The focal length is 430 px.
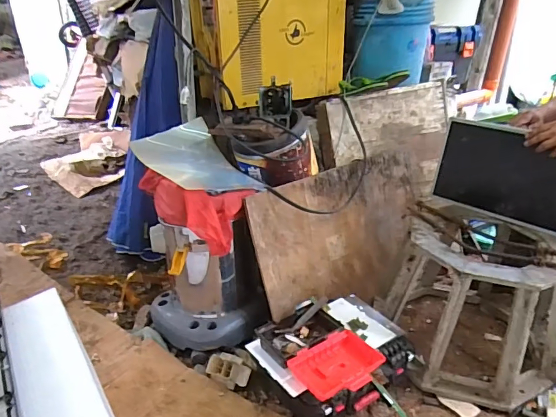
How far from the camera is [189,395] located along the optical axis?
1.122 m

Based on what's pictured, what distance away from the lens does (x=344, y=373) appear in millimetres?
1007

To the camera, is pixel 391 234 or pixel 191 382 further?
pixel 391 234

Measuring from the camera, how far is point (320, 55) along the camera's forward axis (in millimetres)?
1622

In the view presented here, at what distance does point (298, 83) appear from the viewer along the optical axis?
1.617m

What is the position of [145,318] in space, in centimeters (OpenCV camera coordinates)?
(-45.7, 37.9, 142.2)

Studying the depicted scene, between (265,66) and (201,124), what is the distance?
320 mm

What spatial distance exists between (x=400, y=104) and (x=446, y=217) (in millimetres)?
492

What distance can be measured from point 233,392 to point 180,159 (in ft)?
2.371

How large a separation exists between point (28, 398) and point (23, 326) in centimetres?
21.9

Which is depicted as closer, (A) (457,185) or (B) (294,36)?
(A) (457,185)

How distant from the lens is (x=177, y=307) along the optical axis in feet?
4.405

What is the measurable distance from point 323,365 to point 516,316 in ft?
1.560

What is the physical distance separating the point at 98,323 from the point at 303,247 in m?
0.720

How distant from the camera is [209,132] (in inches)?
54.80

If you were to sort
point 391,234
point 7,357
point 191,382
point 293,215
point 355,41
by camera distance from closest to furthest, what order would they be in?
point 7,357 → point 191,382 → point 293,215 → point 391,234 → point 355,41

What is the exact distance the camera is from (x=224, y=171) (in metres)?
1.381

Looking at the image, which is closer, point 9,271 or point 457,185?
point 457,185

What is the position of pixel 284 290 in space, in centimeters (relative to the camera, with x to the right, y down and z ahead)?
(1.6, 24.2, 125.8)

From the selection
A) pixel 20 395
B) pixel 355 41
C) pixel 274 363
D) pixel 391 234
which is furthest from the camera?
pixel 355 41

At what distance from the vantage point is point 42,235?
1.858 m

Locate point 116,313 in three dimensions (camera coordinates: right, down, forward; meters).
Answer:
(-0.553, 0.361, 1.410)

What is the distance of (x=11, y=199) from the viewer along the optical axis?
2.119 metres
